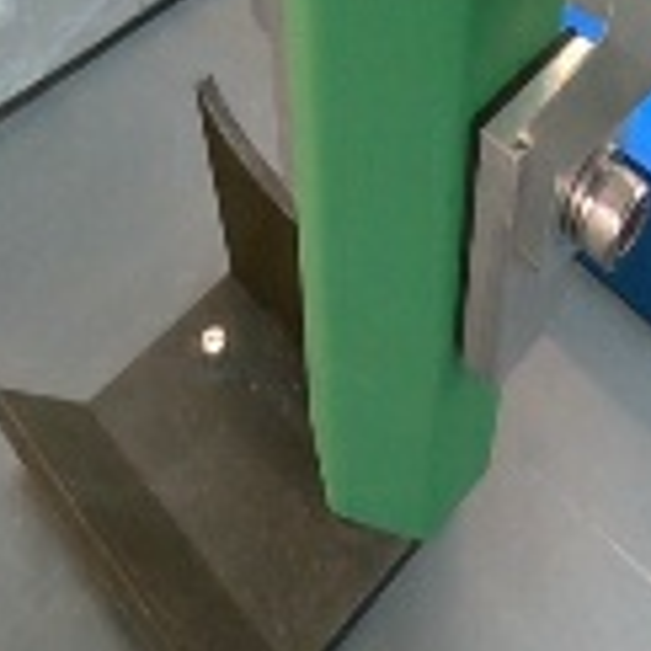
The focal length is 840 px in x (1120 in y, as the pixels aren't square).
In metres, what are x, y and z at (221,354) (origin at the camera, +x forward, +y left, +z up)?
(0.315, 0.039, -0.009)

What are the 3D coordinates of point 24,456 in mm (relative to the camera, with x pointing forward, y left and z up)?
(265, 94, -31)

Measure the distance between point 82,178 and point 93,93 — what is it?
0.049m

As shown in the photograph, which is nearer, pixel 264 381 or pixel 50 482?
pixel 50 482

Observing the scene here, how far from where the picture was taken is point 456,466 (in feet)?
0.533

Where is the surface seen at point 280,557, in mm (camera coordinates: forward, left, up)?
(270, 15, -57)

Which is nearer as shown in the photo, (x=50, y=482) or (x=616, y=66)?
(x=616, y=66)

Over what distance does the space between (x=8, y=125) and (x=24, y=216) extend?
0.177 ft

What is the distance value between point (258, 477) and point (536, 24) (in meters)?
0.193

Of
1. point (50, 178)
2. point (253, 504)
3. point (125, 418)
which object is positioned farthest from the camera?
point (50, 178)

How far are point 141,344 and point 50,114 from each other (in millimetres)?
131

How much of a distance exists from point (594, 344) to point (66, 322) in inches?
8.23

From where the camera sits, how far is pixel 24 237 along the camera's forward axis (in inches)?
14.65

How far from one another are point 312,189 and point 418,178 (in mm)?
17

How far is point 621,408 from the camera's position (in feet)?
0.965

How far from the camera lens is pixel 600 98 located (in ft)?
0.356

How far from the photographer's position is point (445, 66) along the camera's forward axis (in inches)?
4.24

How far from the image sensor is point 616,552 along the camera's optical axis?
26.5 centimetres

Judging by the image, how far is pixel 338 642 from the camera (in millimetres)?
257

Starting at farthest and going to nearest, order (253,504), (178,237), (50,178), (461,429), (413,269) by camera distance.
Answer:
(50,178) → (178,237) → (253,504) → (461,429) → (413,269)

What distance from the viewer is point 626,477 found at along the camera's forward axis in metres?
0.279

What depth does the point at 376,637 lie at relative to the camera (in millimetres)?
259

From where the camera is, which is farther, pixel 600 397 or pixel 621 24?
pixel 600 397
